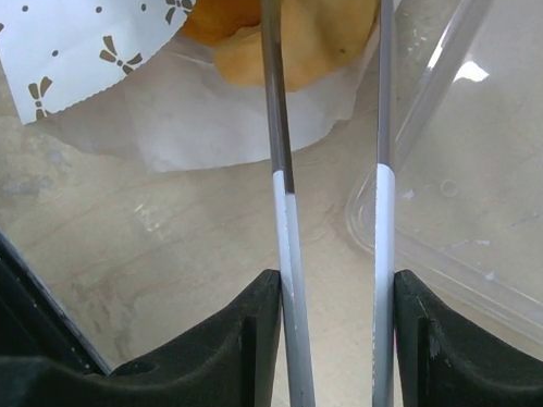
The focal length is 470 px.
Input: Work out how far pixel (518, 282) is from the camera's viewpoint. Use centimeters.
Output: 26.8
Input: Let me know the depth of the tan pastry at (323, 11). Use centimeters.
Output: 23.6
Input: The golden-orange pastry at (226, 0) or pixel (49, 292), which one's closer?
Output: golden-orange pastry at (226, 0)
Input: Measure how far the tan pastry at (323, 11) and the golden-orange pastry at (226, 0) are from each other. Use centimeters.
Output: 5.8
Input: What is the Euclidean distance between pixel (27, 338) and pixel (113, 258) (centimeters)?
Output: 7.6
